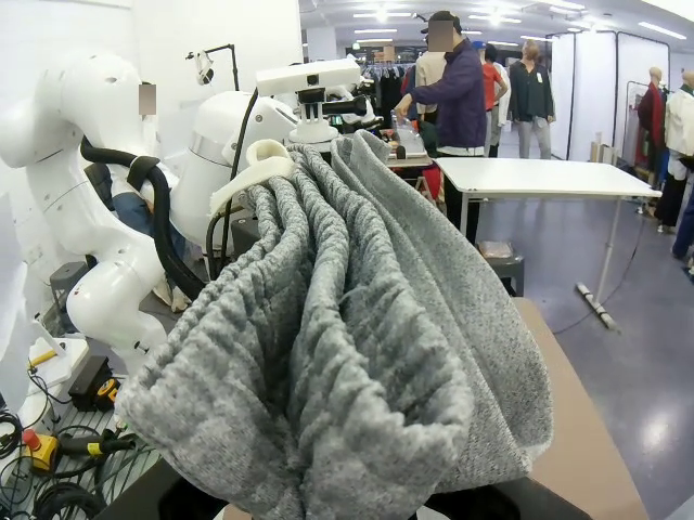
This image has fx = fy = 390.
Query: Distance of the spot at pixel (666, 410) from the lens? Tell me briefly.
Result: It's roughly 4 feet from the lens.
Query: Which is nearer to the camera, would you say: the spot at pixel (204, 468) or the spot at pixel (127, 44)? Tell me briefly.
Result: The nearer one is the spot at pixel (204, 468).
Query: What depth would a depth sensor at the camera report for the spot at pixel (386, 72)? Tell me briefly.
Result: The spot at pixel (386, 72) sits about 12 feet away.
